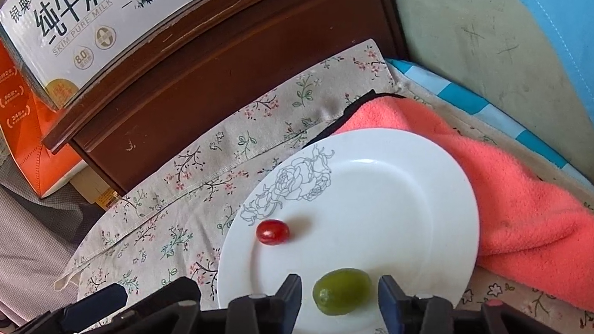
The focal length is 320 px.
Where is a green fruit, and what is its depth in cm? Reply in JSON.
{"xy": [340, 291], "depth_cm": 17.9}
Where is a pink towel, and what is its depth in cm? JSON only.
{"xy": [540, 239], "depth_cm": 15.8}
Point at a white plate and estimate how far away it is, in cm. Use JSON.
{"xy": [378, 202], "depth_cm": 23.5}
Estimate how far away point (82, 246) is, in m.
0.366
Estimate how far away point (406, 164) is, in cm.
23.4
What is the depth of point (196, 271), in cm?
27.5
